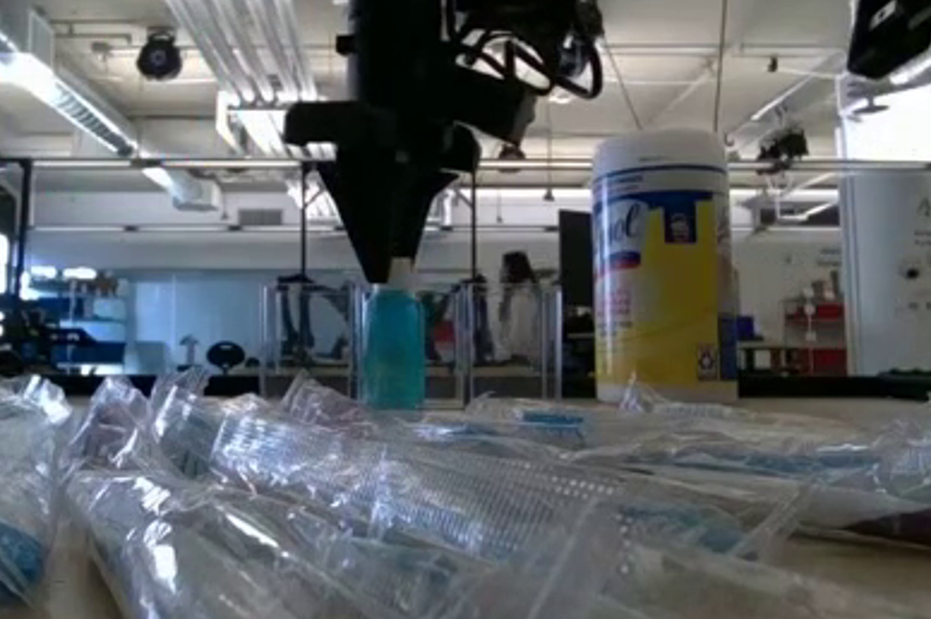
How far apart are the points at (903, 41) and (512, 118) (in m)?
0.221
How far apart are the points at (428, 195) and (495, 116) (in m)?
0.084
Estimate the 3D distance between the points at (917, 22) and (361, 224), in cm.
32.6
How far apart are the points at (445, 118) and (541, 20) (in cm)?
8.4
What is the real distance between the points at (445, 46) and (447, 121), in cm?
4.4
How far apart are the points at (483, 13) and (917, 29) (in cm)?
24.2
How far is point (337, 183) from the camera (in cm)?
45.4
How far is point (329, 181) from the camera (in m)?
0.454
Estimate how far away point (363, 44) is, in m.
0.456
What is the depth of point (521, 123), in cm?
45.2
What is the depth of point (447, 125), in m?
0.484
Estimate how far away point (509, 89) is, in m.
0.430
